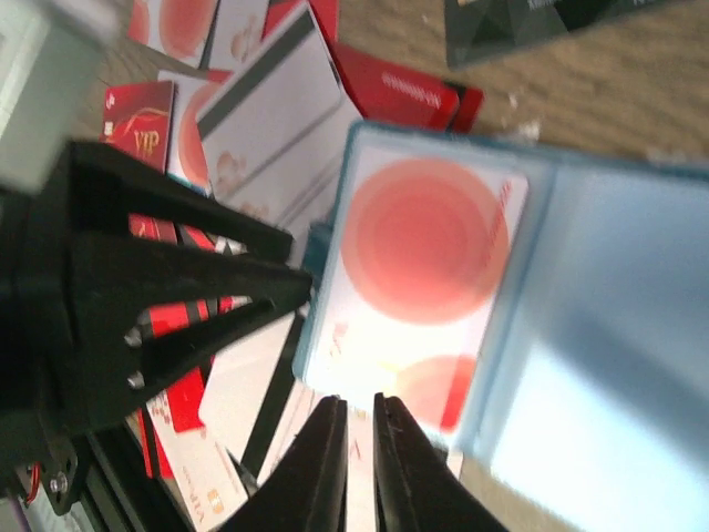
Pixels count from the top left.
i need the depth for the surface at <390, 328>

Around 148mm

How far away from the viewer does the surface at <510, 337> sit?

Around 129mm

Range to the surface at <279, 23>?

Around 195mm

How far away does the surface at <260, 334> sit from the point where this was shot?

Around 198mm

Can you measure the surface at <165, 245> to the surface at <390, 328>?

Around 76mm

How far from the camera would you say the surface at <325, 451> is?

Around 68mm

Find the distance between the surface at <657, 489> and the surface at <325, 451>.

Around 93mm

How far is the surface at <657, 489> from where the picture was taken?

Around 107mm

